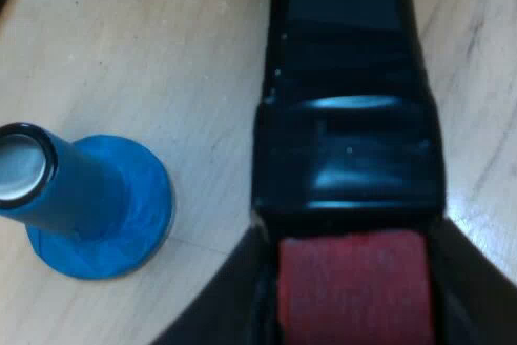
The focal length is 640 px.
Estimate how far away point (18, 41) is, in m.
0.257
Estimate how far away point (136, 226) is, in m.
0.215
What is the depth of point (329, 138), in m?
0.086
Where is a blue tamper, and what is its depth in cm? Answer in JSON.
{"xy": [92, 198], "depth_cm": 19.1}
